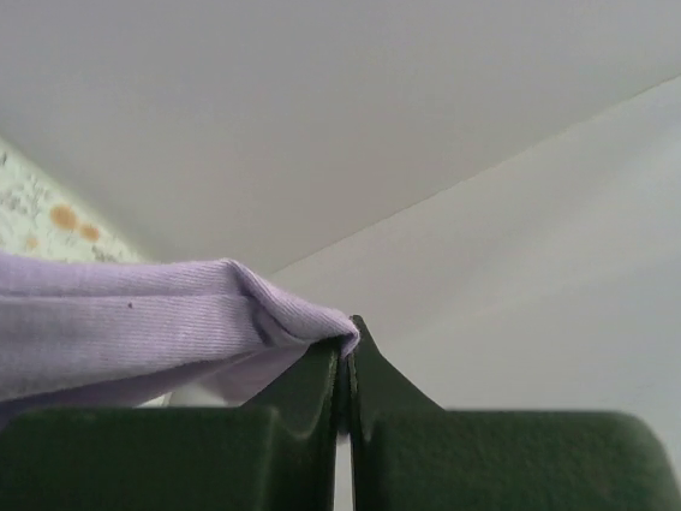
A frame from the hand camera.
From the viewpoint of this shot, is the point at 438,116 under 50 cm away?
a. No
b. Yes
a
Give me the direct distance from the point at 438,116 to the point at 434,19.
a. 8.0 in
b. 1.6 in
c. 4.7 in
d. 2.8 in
c
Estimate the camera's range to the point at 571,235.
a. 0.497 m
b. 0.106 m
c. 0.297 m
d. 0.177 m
a
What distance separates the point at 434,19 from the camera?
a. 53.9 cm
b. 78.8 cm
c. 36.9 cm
a
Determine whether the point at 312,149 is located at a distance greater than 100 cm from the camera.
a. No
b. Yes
a
